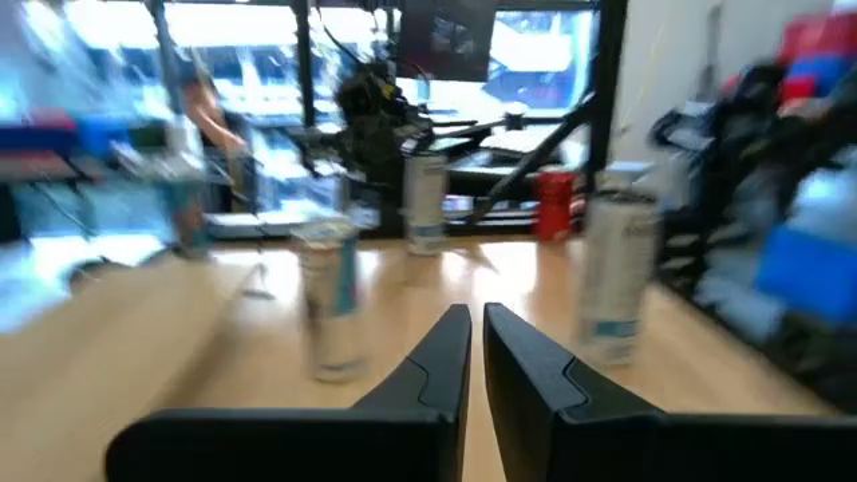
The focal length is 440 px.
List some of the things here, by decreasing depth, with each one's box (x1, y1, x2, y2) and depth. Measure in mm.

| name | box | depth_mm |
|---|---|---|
| red can | [536, 166, 576, 242] | 693 |
| white can | [580, 190, 660, 366] | 355 |
| white can | [292, 218, 364, 382] | 343 |

